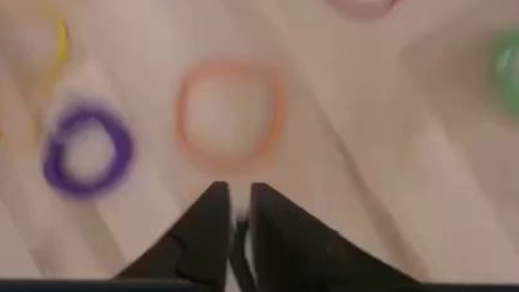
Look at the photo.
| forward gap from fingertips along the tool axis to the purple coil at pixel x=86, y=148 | 115 mm |
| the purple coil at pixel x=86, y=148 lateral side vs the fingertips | Left |
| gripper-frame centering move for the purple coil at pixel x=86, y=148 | Left 78 mm, down 36 mm |
